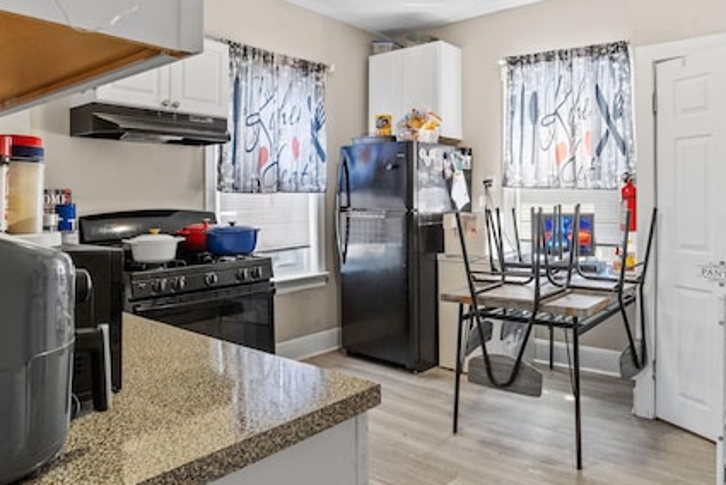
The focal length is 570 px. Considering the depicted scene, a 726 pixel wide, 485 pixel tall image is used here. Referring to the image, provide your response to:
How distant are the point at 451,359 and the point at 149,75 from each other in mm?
2550

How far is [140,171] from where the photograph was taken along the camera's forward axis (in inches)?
141

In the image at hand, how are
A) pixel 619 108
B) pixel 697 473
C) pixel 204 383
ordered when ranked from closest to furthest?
pixel 204 383
pixel 697 473
pixel 619 108

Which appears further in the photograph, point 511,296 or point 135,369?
point 511,296

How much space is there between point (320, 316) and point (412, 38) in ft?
7.66

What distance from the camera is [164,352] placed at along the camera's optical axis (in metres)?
1.33

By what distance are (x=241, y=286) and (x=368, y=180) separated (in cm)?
123

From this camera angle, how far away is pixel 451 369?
3.92 metres

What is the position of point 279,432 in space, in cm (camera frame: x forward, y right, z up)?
(88, -12, -28)

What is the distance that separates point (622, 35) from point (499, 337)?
215cm

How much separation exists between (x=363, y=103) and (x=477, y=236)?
155 centimetres

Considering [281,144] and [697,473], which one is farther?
[281,144]

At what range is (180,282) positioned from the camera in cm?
310

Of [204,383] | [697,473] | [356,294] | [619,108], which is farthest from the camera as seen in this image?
[356,294]

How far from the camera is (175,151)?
12.2 feet

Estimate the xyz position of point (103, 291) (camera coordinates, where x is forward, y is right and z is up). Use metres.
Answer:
(1.03, -0.43, -0.08)

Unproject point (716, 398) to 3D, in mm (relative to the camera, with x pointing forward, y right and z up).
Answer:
(2562, 1664, -738)

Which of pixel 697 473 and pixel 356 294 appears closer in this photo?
pixel 697 473

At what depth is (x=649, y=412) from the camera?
2.92 meters

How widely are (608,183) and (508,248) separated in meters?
0.94

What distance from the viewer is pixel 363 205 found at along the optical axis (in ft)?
13.7

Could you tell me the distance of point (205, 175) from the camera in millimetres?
3847

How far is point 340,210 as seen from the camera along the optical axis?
4316 millimetres
